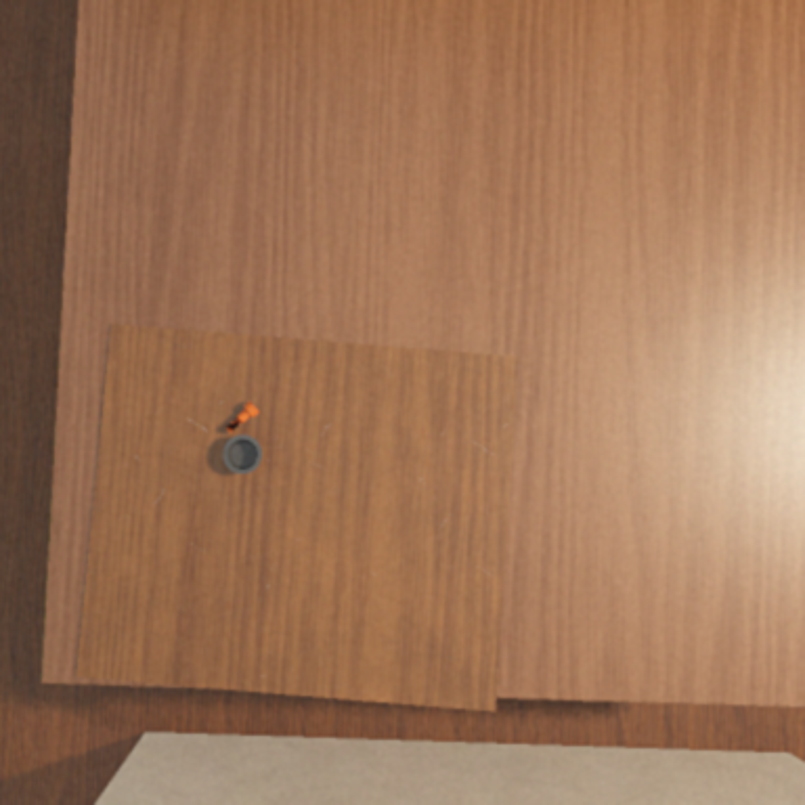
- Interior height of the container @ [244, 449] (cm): 1.5 centimetres
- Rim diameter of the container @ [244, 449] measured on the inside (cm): 3.1 centimetres
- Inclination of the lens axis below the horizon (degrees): 84°
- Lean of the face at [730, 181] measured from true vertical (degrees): 90°
